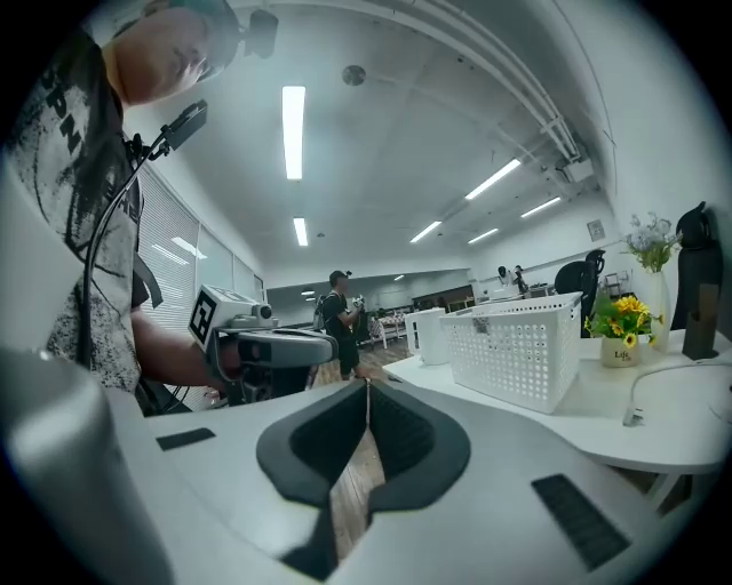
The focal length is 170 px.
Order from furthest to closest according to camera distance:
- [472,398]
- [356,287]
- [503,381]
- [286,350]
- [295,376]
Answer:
[356,287] → [472,398] → [503,381] → [295,376] → [286,350]

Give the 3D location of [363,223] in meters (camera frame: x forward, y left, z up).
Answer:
(5.033, 0.126, 2.182)

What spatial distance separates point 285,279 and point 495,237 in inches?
286.21

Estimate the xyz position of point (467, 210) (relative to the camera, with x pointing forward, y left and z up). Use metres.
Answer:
(4.597, -3.064, 2.597)

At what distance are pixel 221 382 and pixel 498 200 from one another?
623.2 cm

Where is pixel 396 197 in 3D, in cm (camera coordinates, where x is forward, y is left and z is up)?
(396.5, -72.3, 245.3)

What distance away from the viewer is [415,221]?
528.0 cm

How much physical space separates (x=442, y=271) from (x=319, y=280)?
14.944 feet

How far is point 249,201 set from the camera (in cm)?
302.4

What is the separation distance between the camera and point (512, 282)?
11.305ft

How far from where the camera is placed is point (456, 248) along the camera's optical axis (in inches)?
245.95

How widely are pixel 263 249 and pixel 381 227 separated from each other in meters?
3.719

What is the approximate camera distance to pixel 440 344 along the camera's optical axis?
2.236ft

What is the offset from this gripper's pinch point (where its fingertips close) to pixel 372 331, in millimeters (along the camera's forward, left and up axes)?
(4979, -155, -1040)

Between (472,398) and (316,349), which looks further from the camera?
(472,398)

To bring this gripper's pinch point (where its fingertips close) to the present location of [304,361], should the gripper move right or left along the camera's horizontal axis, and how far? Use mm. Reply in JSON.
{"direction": "left", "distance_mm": 52}

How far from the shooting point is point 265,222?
3882 millimetres

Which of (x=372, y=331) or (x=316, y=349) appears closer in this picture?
(x=316, y=349)

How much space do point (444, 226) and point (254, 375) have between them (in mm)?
6576

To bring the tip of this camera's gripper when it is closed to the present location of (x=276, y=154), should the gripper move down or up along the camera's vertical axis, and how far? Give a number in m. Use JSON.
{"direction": "up", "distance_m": 2.328}

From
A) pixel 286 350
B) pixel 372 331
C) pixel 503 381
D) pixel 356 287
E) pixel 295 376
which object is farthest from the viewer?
pixel 356 287

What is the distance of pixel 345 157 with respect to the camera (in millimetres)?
2592

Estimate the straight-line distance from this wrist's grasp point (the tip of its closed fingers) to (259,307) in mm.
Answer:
178

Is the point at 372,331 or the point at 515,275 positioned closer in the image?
the point at 515,275

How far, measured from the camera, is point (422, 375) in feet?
2.020

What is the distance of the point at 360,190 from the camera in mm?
3558

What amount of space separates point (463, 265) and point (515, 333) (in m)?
7.001
